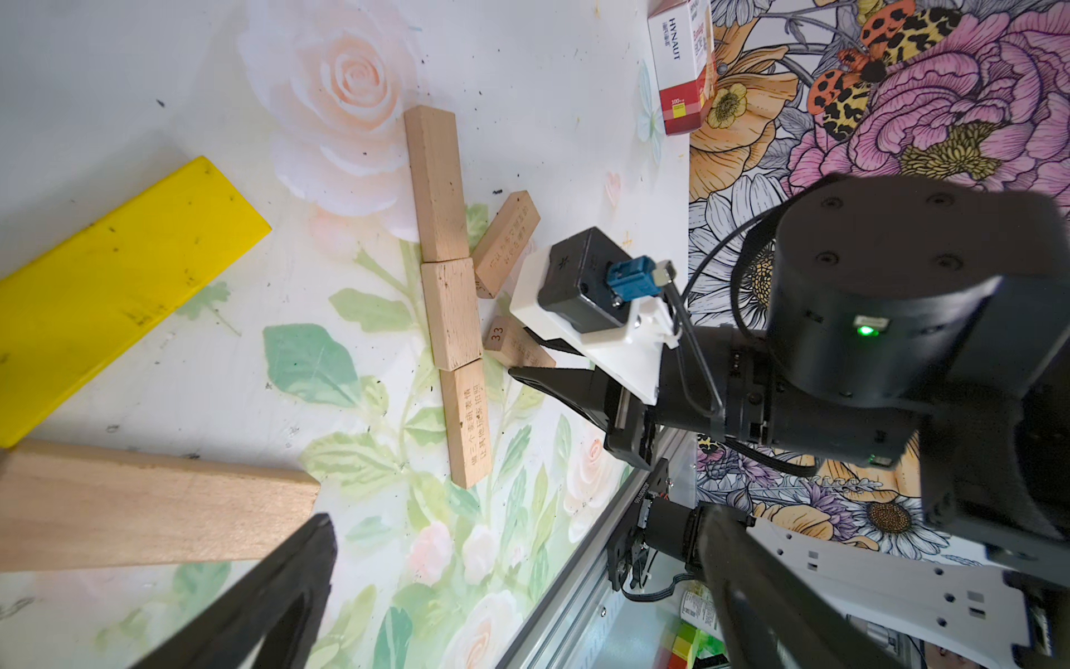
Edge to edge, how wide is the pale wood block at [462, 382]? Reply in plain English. It's about 27 mm across.
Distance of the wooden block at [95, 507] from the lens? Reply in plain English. The camera is 113 mm from the wooden block at [95, 507].
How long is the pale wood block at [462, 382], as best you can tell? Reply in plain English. Roughly 74 mm at its longest.
